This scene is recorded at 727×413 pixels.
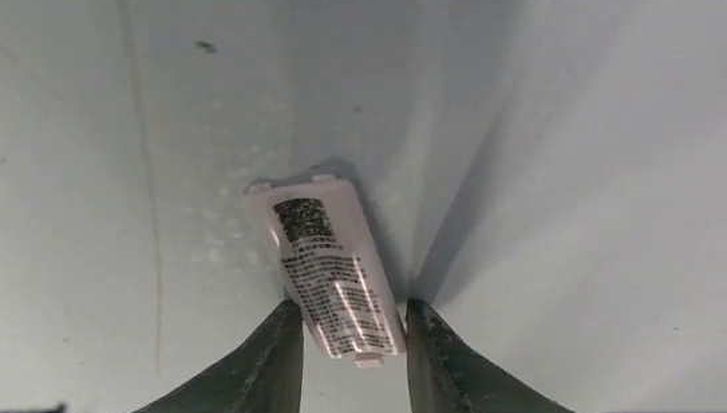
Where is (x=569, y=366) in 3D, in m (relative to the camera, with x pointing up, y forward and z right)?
(-0.047, 0.166, 0.060)

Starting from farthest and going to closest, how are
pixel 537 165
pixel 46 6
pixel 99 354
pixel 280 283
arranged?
pixel 99 354
pixel 280 283
pixel 537 165
pixel 46 6

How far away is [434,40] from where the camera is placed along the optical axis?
0.301 feet

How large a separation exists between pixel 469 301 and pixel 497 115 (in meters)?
0.057

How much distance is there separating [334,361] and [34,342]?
0.287 ft

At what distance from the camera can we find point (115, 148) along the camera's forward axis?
109mm

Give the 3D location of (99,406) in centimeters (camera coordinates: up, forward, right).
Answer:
(-7.0, 19.5, -9.2)

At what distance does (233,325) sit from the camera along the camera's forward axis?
0.505 feet

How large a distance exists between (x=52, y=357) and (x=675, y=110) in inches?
6.89

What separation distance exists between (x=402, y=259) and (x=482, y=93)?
0.153 feet

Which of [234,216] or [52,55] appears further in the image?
[234,216]

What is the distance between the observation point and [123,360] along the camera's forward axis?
170mm

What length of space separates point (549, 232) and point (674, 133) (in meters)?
0.031

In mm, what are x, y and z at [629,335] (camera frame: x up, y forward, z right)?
(-35, 153, 71)

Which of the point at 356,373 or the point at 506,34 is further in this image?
the point at 356,373

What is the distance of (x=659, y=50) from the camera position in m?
0.092

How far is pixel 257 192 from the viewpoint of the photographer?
0.379 ft

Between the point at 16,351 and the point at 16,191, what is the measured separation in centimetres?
7.6

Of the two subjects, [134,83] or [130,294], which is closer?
[134,83]

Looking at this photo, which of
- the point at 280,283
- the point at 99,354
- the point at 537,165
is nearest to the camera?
the point at 537,165

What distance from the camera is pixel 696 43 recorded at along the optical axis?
91 mm

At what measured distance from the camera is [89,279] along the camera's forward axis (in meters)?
0.140

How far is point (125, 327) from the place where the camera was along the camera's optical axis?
0.512 ft
